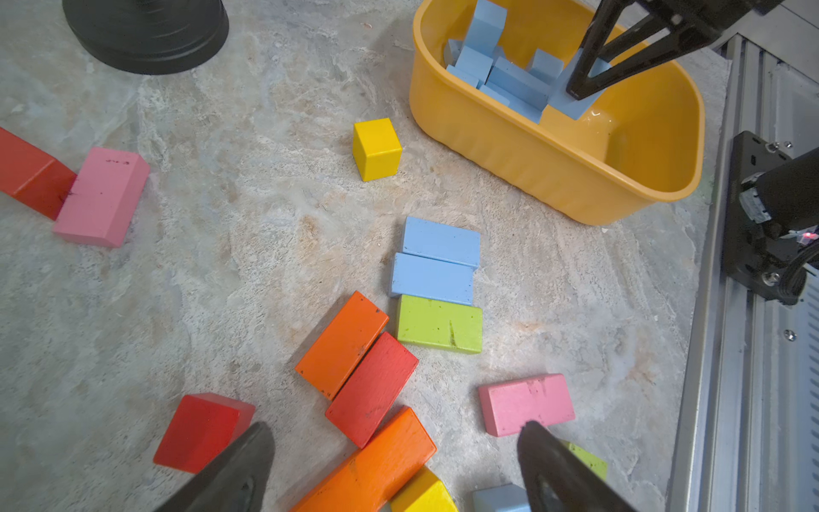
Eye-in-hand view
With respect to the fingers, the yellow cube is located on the left.
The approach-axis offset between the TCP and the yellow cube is 16 centimeters.
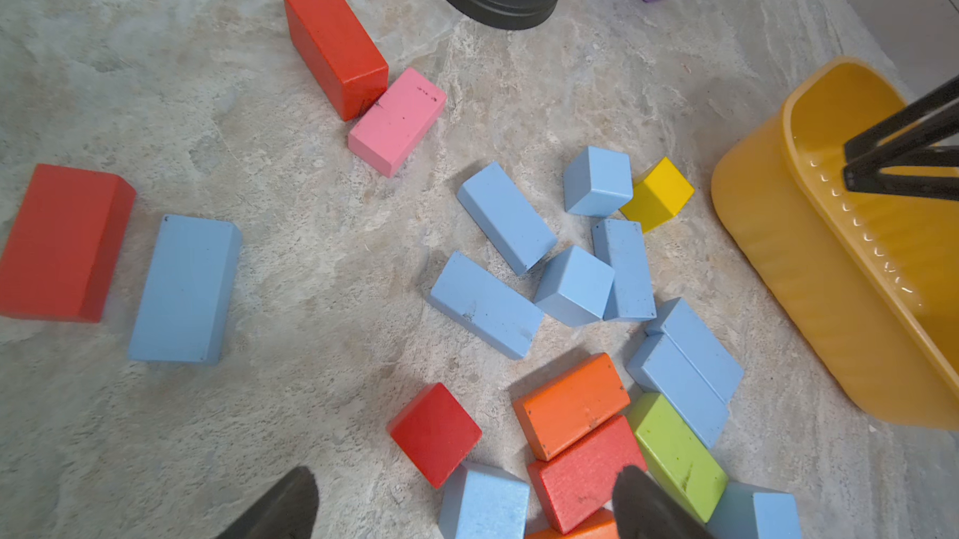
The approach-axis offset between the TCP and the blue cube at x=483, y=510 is 3 centimeters.
